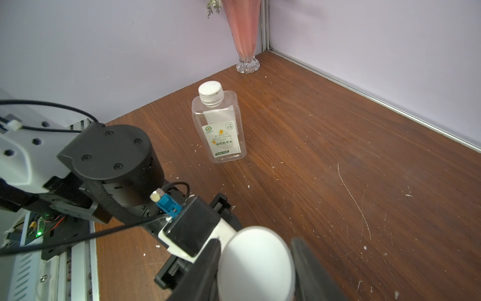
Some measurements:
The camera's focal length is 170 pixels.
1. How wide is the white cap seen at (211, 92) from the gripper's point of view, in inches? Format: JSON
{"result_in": 1.5}
